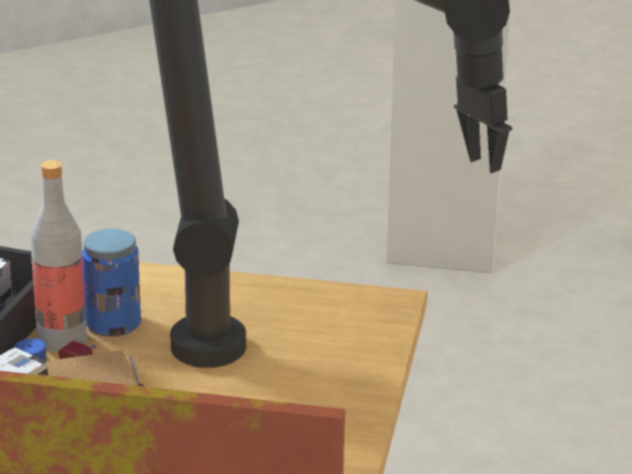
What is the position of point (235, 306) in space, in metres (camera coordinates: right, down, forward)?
(-0.130, 0.112, 2.825)

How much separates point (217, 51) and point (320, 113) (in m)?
0.606

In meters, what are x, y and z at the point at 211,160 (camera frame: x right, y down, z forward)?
(-0.151, -0.111, 2.534)

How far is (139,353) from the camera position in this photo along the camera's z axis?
8.839 feet

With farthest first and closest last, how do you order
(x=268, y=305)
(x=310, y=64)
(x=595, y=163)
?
(x=310, y=64) > (x=595, y=163) > (x=268, y=305)

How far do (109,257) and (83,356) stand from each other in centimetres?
16.4

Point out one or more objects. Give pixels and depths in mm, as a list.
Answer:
- bottle [57,267]: 2625 mm

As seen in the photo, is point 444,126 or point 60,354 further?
point 444,126

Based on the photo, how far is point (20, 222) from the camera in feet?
15.462

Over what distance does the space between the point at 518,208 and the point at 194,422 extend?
2.982m

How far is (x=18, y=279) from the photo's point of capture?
284.6 centimetres

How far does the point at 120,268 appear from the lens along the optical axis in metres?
2.679

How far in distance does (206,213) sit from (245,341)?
0.775 feet

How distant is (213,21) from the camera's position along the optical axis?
609.0 cm

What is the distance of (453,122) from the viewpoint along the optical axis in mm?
4319

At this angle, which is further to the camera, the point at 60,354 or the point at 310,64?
the point at 310,64

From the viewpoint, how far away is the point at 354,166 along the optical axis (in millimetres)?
5055

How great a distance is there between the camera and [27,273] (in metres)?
2.834
